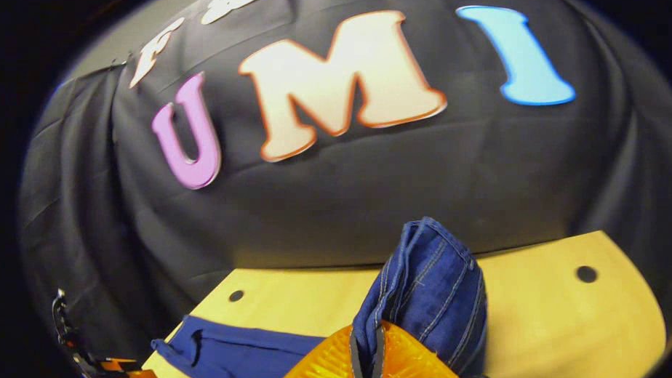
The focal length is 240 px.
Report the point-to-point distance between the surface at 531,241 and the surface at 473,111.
318 millimeters.
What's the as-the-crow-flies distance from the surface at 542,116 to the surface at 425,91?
196 millimeters.
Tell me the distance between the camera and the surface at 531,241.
335 millimeters.
